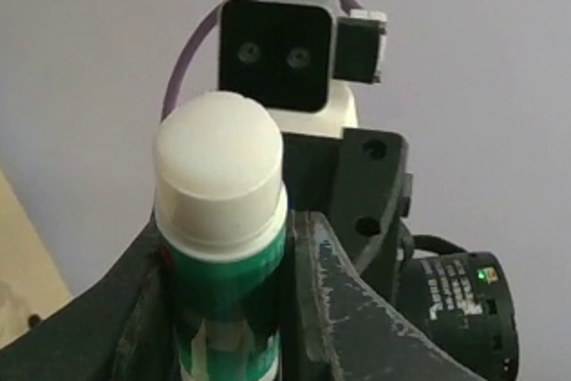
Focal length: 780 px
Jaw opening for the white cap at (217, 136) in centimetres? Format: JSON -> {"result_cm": 1.6}
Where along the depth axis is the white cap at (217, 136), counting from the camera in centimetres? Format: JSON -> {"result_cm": 10.5}
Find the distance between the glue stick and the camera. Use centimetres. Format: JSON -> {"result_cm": 10.2}
